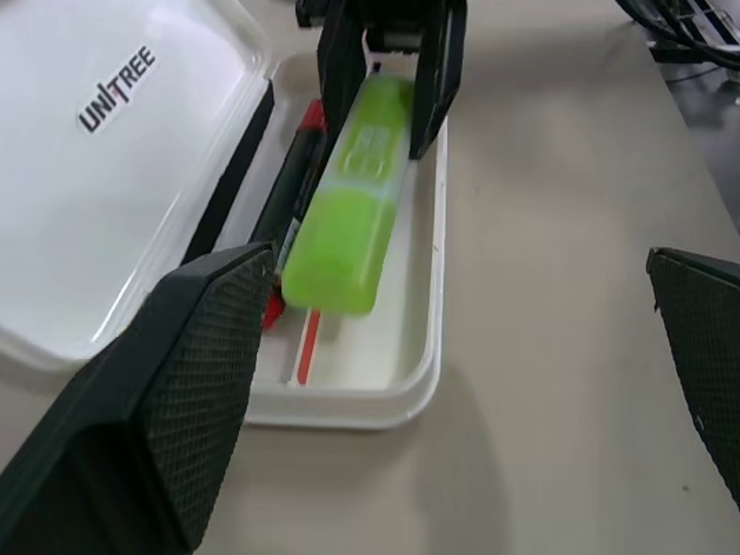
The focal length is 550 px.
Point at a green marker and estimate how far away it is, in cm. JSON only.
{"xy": [332, 274], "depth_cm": 15.3}
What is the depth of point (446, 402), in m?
0.159
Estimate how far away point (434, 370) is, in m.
0.160
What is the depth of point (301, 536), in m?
0.133
